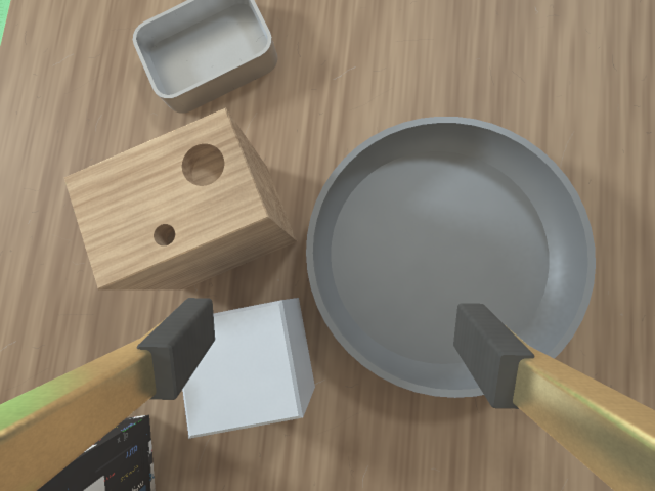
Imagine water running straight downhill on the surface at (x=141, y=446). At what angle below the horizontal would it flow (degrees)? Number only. 90
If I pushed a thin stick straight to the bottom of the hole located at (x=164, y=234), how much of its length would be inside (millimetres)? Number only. 10
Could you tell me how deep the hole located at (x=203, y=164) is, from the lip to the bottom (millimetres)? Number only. 9
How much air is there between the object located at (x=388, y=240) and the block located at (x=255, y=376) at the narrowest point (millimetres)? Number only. 10
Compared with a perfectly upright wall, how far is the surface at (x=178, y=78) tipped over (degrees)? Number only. 90
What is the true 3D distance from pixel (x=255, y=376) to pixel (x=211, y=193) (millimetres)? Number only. 73
